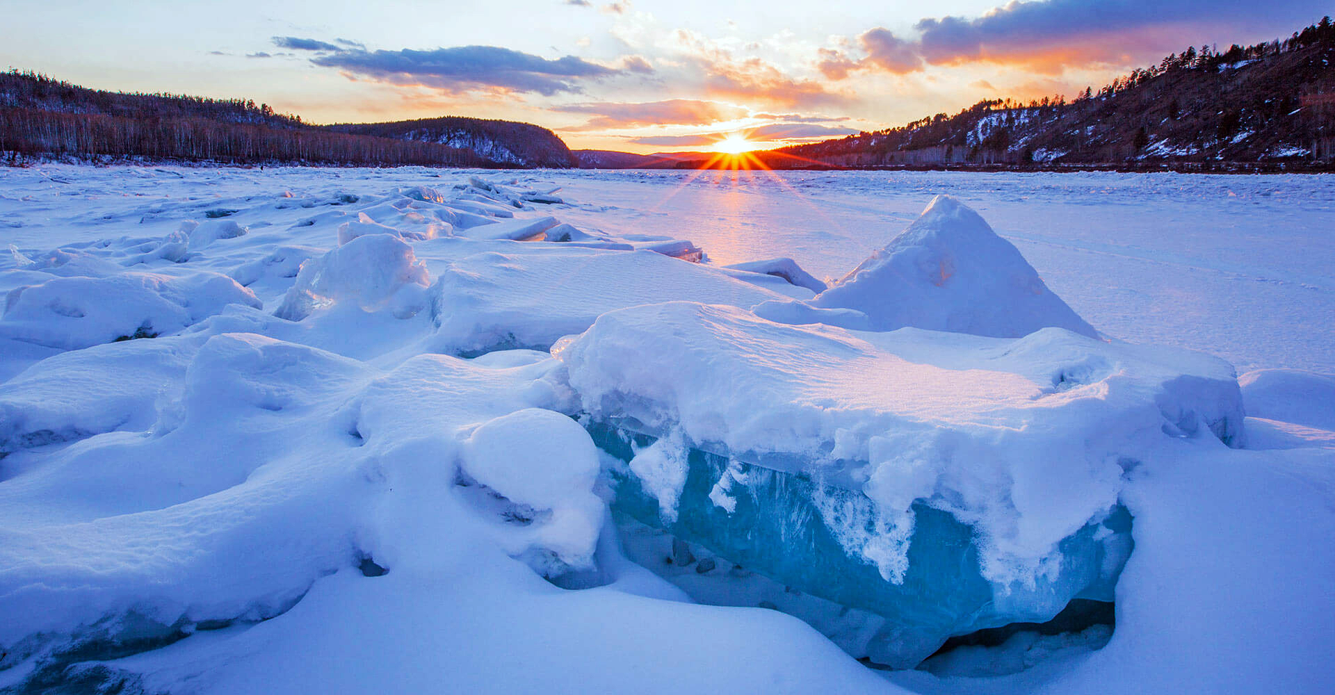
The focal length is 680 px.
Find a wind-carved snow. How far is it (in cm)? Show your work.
Pixel: (952, 281)
Edges: (821, 292), (1094, 330)
Span in pixels = √((1094 - 821)² + (330 - 292)²) = 276 px
Real span ≈ 97.0 cm
Depth = focal length · real span / span in pixels = 680 · 97.0 / 276 = 239.0 cm
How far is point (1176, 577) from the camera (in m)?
1.25
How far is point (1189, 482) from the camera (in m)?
1.32
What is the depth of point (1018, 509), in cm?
129.6
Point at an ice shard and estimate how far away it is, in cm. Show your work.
Pixel: (889, 458)
Edges: (585, 420), (1236, 436)
Span in pixels = √((1236 - 585)² + (436 - 420)²) = 651 px
Real span ≈ 137.1 cm
Depth = focal length · real span / span in pixels = 680 · 137.1 / 651 = 143.2 cm
